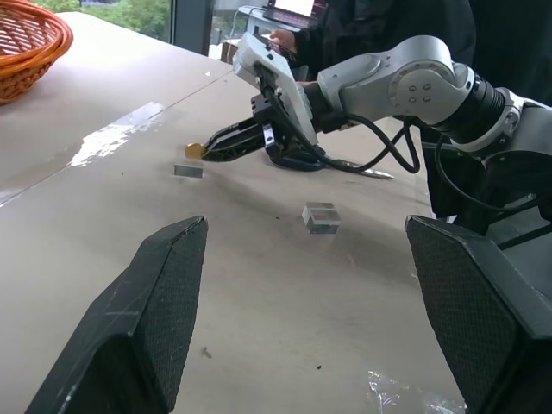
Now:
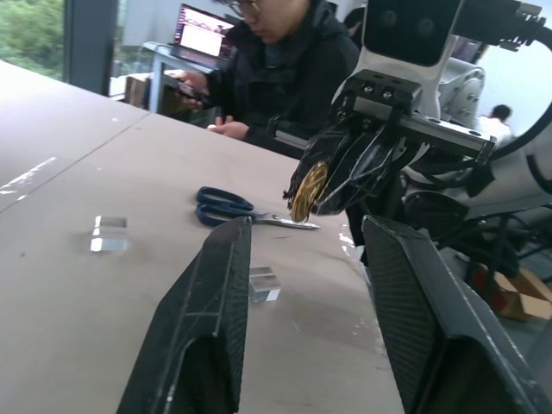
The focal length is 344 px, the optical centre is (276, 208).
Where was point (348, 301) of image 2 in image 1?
hidden
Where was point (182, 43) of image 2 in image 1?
[276, 5]
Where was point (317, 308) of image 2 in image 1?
[377, 245]
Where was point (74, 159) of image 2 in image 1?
[168, 104]
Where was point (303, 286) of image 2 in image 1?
[365, 225]
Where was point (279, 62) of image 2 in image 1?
[369, 13]
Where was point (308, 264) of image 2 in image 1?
[374, 207]
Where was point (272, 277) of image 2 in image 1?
[334, 212]
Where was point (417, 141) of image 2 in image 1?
moved
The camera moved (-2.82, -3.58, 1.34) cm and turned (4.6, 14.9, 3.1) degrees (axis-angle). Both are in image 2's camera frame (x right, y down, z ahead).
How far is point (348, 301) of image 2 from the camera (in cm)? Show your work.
Match in image 1: hidden, so can't triangulate
Depth by eye ≈ 35.8 cm
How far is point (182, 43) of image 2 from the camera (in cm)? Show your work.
Match in image 1: (276, 5)
Lens distortion: small
With the camera's turn undone = (276, 5) rotated by (-4.6, -14.9, -3.1) degrees = (176, 37)
Shift in x = 176 - 182 = -6 px, too small to triangulate
Depth by eye ≈ 142.3 cm
